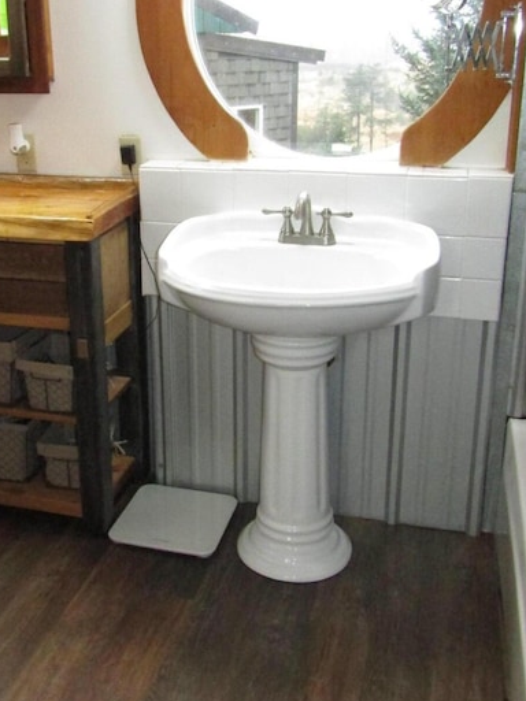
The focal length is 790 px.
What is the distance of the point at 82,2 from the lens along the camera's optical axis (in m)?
2.13

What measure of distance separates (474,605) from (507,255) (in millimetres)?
878

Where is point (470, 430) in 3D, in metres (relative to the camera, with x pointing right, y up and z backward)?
(0.57, -0.22, -2.24)

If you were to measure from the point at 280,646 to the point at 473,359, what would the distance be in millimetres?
893

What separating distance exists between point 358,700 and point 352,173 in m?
1.24

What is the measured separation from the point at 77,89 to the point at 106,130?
14 cm

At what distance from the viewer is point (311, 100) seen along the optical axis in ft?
6.98

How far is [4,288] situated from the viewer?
2.03 m

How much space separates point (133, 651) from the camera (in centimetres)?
186

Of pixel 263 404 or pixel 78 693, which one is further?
pixel 263 404

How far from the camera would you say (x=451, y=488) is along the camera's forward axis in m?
2.31

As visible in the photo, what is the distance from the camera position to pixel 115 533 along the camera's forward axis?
2218mm

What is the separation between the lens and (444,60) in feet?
6.66

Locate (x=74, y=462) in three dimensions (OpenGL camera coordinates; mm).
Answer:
(-530, -312, -2207)

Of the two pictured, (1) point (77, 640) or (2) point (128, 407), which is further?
(2) point (128, 407)

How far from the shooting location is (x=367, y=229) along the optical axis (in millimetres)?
2059

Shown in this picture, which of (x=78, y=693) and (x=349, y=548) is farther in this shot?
(x=349, y=548)

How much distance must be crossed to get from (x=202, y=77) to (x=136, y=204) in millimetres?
396

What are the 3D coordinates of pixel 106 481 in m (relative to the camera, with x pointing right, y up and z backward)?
(-0.43, -0.36, -2.18)

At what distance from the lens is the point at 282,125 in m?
2.18

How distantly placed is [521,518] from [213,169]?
45.0 inches
